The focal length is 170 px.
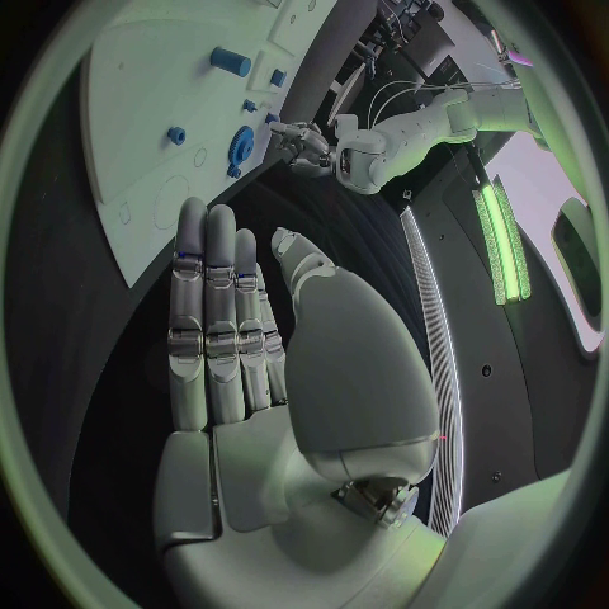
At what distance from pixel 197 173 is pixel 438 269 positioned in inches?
100.98

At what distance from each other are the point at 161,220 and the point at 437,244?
9.521 feet

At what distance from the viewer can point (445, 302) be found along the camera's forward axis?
1.519 m

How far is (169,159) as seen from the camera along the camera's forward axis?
0.123 m

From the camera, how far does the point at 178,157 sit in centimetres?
13.5

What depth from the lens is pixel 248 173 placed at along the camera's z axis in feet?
1.212

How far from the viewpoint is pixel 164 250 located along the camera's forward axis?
21.2 centimetres

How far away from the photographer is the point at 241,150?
234 mm

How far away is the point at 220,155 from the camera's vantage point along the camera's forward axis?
210mm

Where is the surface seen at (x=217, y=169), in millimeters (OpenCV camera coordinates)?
(-133, -177, 228)

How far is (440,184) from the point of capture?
7.107 feet

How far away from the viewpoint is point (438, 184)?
2.219m

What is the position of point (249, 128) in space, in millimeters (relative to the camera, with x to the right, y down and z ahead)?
(-85, -239, 225)

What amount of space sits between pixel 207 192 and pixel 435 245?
2828mm

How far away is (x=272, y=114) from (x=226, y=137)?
0.449 ft

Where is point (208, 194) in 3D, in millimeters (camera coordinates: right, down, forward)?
(-155, -151, 246)
